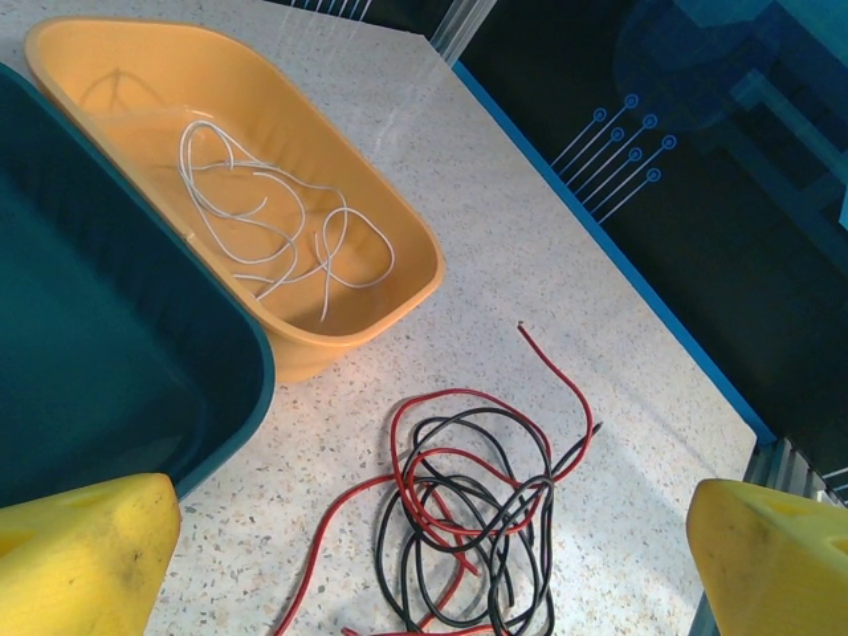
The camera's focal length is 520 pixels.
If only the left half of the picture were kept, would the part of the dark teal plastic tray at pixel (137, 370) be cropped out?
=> no
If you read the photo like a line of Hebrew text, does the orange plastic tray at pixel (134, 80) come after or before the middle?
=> after
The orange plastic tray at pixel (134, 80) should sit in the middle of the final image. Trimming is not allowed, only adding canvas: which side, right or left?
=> left
